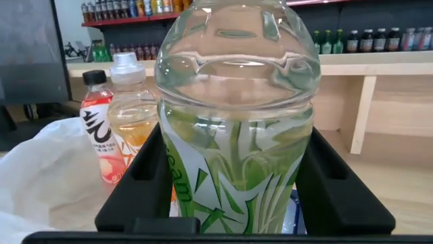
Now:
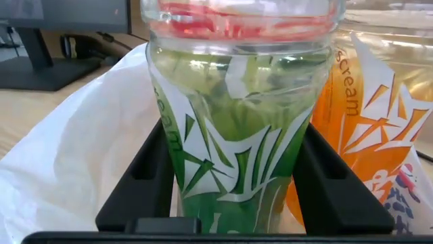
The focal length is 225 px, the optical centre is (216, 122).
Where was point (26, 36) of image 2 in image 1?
out of view
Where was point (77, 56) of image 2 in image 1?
[38, 117]
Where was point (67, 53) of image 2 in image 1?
[30, 116]
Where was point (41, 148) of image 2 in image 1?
out of view
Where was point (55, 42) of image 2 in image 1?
[18, 110]
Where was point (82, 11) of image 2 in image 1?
[34, 90]
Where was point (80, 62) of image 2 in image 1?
[39, 123]
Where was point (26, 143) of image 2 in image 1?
out of view
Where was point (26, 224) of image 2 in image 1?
out of view
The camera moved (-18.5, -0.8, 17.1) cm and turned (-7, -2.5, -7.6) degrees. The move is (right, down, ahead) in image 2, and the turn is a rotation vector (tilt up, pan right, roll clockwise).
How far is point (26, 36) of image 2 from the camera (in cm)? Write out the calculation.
Match in image 1: out of view, so can't triangulate
Depth ≈ 48.6 cm
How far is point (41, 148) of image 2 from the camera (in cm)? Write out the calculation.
Match in image 1: out of view, so can't triangulate
Depth ≈ 11.7 cm
